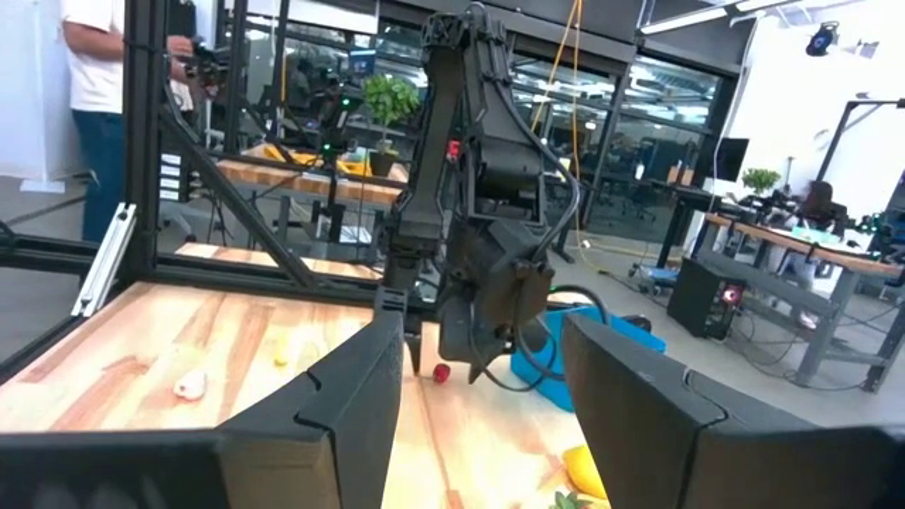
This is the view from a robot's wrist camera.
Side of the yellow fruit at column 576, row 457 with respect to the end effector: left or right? Should be right.
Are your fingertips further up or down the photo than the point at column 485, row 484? The fingertips are further up in the photo.
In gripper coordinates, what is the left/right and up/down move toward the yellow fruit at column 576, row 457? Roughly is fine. Go 10 cm to the right and 26 cm down.
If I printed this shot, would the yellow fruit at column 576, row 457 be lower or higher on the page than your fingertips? The yellow fruit at column 576, row 457 is lower in the shot.
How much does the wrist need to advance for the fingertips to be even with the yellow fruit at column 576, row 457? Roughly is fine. Around 22 cm to go.
